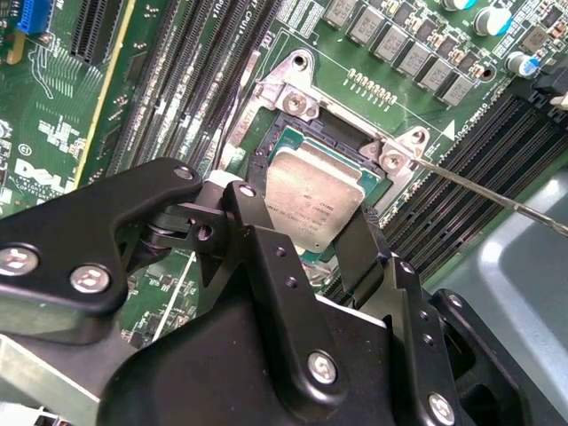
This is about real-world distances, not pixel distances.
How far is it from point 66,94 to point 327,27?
0.336ft

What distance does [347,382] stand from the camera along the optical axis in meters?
0.062

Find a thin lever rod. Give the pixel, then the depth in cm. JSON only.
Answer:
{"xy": [480, 190], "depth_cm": 10.9}

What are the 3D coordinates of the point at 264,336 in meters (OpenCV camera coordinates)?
(-0.003, 0.025, 0.069)

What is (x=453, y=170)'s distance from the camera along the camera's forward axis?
5.75 inches

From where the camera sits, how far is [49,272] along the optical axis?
2.31 inches

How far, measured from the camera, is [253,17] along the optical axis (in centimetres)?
12.0

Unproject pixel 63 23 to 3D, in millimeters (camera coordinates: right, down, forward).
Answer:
(-77, -66, 122)

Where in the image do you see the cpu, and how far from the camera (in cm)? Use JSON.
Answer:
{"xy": [322, 188], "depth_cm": 14.2}

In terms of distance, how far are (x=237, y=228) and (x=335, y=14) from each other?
3.06 inches

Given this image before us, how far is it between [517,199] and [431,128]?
0.057 m

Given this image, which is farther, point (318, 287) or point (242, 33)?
point (318, 287)

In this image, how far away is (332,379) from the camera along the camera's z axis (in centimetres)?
6.1

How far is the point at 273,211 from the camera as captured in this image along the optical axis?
149 mm

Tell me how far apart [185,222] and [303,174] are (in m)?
0.056

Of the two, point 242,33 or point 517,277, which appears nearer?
point 242,33

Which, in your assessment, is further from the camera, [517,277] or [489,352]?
[517,277]

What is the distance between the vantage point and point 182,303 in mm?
194

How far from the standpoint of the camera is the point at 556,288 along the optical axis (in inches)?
5.31
